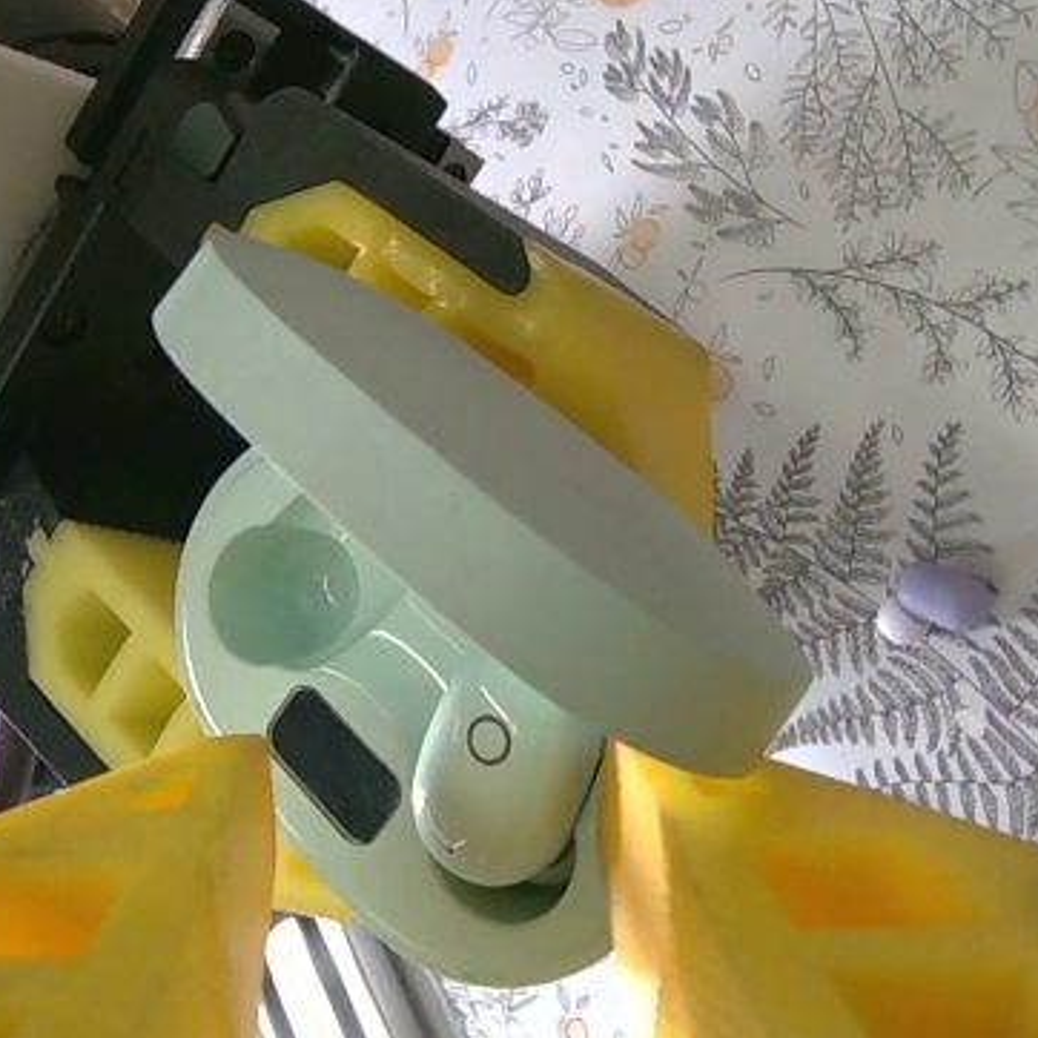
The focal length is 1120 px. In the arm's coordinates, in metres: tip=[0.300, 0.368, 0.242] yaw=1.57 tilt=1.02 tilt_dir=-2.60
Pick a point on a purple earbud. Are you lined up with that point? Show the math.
Purple earbud: at (939, 594)
Where the gripper would land if it went straight down: (465, 784)
Offset right in the image ≈ -0.018 m, after correcting for the viewing angle (in raw pixels, the point is right of the landing spot)
Offset up in the image ≈ 0.044 m
Image right, in the arm's axes = (cos(yaw), sin(yaw)) = (cos(1.57), sin(1.57)) = (0.001, 1.000)
Image up, in the arm's axes = (-sin(yaw), cos(yaw)) = (-1.000, 0.001)
Move = offset right × image right + offset up × image up = -0.018 × (0.001, 1.000) + 0.044 × (-1.000, 0.001) = (-0.044, -0.018) m
Goal = tip + move = (0.300, 0.368) + (-0.044, -0.018) = (0.256, 0.350) m
Distance to move = √((-0.044)² + (-0.018)²) = 0.048 m
Lined up (within 0.02 m)? 0.048 ≥ 0.02, so no
